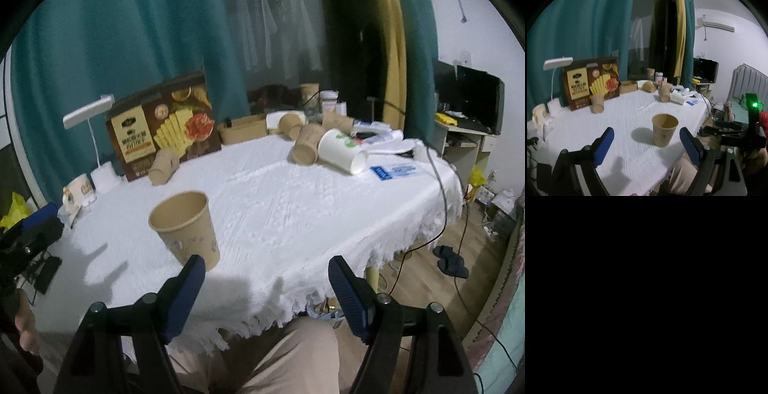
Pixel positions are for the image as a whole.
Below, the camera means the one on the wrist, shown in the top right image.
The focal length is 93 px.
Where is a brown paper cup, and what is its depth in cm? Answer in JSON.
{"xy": [664, 130], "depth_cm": 21.4}
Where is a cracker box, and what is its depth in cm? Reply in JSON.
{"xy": [579, 85], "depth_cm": 38.0}
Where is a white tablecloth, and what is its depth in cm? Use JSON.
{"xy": [623, 114], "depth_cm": 40.7}
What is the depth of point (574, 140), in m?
0.230
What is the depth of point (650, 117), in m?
0.399
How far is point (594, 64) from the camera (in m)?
0.397
